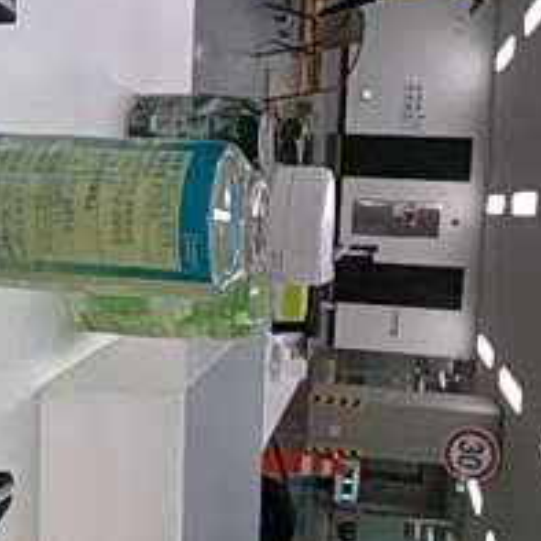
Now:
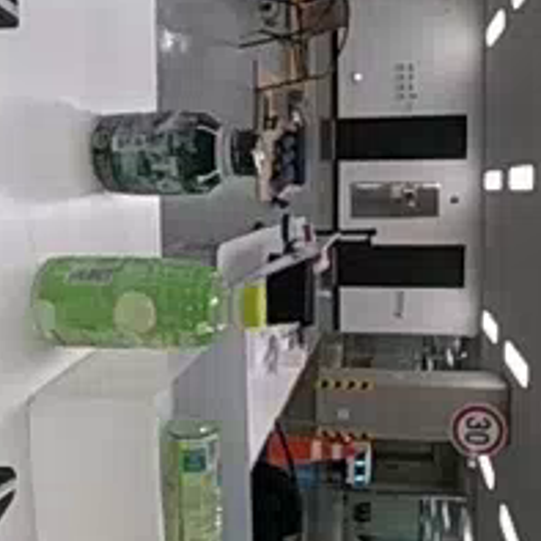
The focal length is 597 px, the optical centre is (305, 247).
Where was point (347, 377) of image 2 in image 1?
[339, 393]
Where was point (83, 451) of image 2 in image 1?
[105, 446]
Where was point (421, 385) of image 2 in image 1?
[415, 406]
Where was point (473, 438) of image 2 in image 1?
[465, 461]
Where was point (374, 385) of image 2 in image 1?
[367, 403]
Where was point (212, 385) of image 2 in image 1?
[228, 388]
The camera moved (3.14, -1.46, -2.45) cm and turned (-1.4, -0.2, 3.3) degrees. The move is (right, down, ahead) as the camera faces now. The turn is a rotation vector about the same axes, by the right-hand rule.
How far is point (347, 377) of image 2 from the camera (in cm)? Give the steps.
In image 1: (339, 393)
Lens distortion: small
Corrected for the turn = (339, 393) rotated by (1.4, 0.2, -3.3) degrees = (349, 375)
Disparity in x = 349 - 347 = 2 px, too small to triangulate
Depth ≈ 864.7 cm
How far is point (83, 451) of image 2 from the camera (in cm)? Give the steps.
In image 1: (105, 446)
Lens distortion: small
Corrected for the turn = (105, 446) rotated by (1.4, 0.2, -3.3) degrees = (120, 441)
Disparity in x = 120 - 83 = 37 px
Pixels from centre = 120 - 305 = -185 px
Depth = (focal length · move right - pixels from centre · move ahead) / disparity = (597 · 3.14 - (-185) · (-2.45)) / 37 = (1874.58 - 453.25) / 37 = 1421.33 / 37 = 38.4 cm
